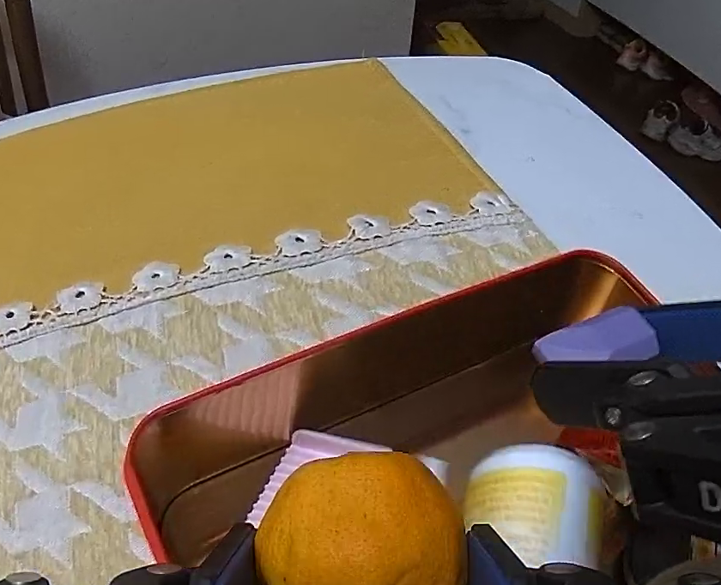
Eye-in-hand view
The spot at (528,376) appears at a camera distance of 25.6 cm.
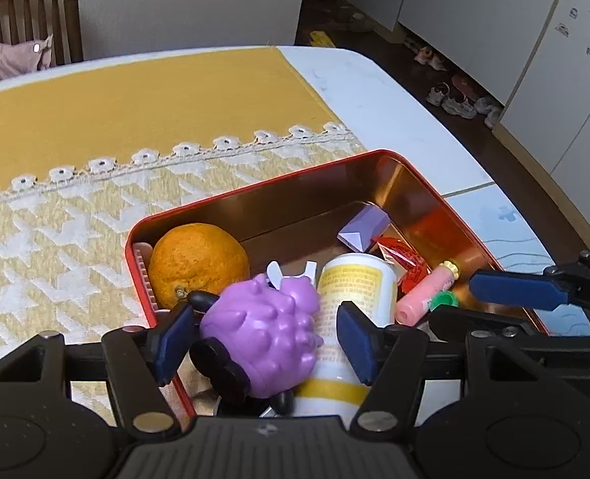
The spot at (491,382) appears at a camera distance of 6.9 cm.
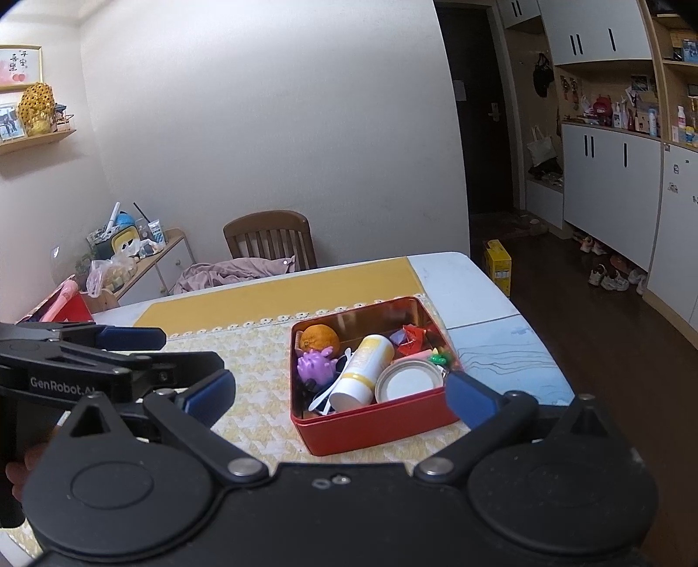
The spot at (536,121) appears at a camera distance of 226.6 cm.
